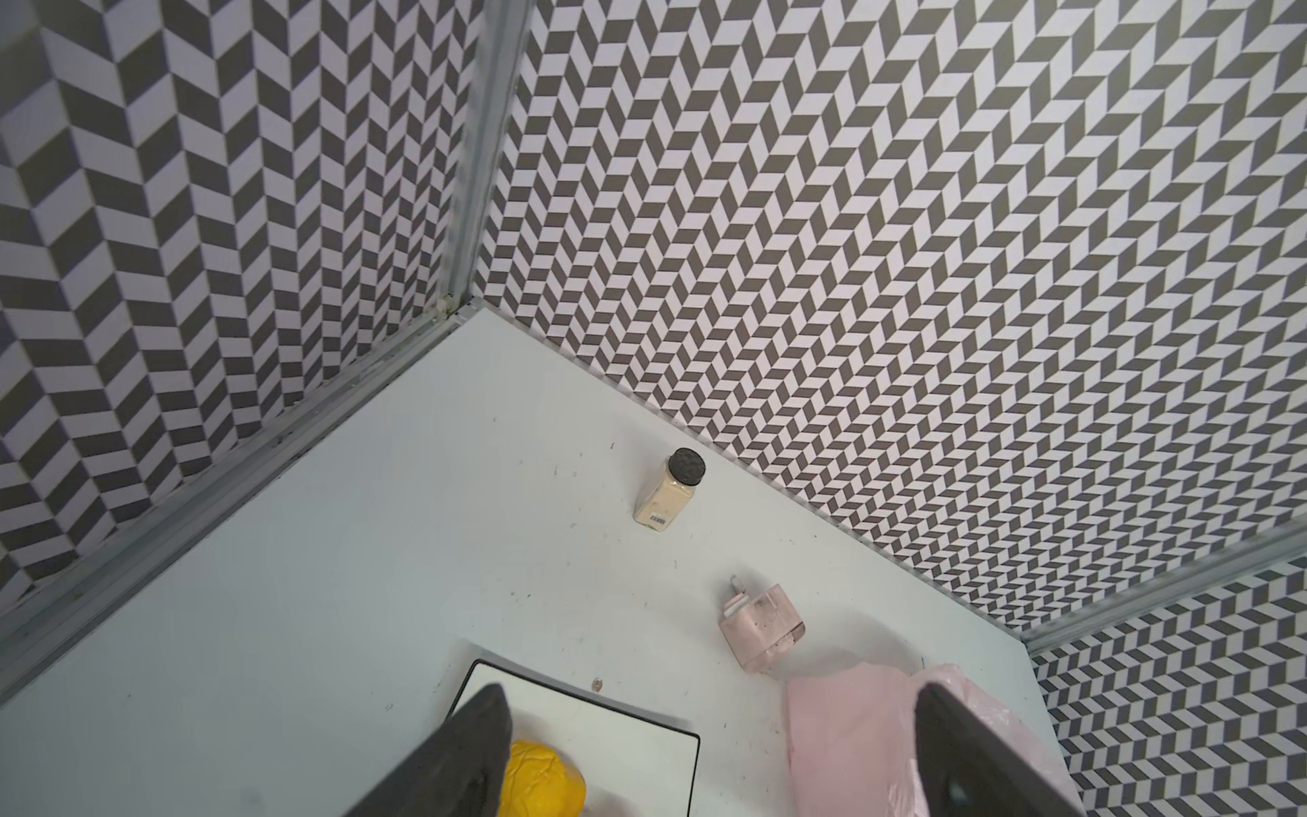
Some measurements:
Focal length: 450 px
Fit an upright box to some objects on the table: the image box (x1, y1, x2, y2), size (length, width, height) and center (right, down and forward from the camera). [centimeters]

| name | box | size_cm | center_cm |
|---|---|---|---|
| pink container | [719, 579, 805, 673] | [8.0, 7.4, 5.9] | [11.1, 23.6, 50.5] |
| beige bottle with black cap | [634, 448, 706, 531] | [4.5, 3.8, 10.3] | [1.5, 9.9, 54.5] |

